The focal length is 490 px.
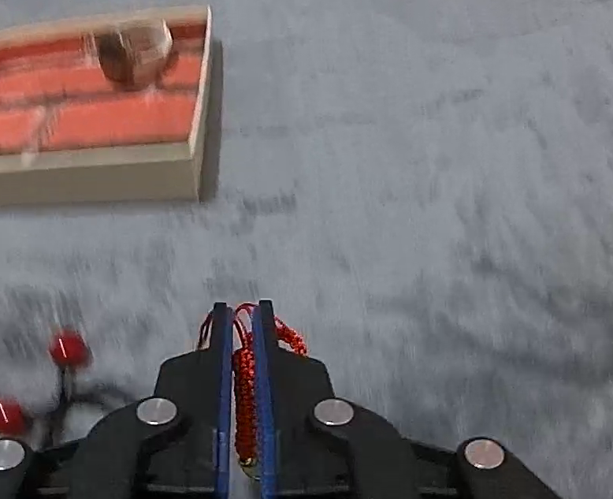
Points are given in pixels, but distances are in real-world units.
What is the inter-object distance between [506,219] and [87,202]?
22.6cm

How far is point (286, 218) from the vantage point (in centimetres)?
25.2

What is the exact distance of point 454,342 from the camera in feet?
0.652

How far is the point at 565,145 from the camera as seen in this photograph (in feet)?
0.933

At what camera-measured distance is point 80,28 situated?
0.387 meters

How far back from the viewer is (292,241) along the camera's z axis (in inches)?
9.47

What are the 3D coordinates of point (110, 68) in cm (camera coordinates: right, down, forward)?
(-15.3, -14.2, 34.6)

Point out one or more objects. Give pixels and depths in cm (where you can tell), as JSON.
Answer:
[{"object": "red braided cord", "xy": [248, 390]}, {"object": "tray", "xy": [0, 189], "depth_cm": 23.1}]

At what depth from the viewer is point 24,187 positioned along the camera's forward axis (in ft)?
0.762

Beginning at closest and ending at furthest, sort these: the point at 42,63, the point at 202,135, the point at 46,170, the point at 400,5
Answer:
1. the point at 46,170
2. the point at 202,135
3. the point at 42,63
4. the point at 400,5

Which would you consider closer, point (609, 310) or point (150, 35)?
point (609, 310)

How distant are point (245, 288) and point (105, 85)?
0.785 feet

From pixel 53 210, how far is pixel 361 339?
17.9cm

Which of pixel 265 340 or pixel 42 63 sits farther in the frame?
pixel 42 63

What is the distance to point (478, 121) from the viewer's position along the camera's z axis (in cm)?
31.5

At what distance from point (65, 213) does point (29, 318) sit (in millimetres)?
72

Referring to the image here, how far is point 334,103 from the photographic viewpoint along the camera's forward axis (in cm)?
33.7

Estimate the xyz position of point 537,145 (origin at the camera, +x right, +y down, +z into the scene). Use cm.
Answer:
(15.3, -6.3, 28.8)
